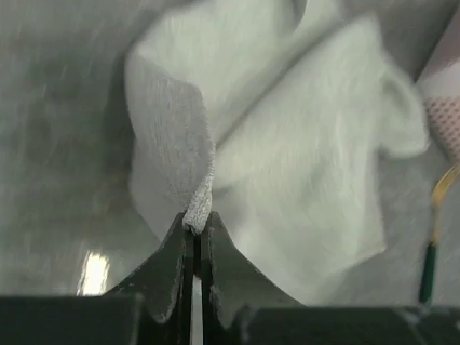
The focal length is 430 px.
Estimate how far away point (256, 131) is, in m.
0.36
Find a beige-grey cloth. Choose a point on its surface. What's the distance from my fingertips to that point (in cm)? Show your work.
Where the fingertips would meet: at (199, 221), depth: about 14.9 cm
Beige-grey cloth: at (266, 98), depth: about 37.6 cm
Forward = object depth - fingertip depth = 37.6 - 14.9 = 22.7 cm
Right of the fingertips: about 5.7 cm
Down from the fingertips: about -8.0 cm
Total distance = sqrt(forward^2 + right^2 + down^2) = sqrt(22.7^2 + 5.7^2 + (-8.0)^2) = 24.7 cm
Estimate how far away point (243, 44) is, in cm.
37.6
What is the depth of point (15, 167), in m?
0.30
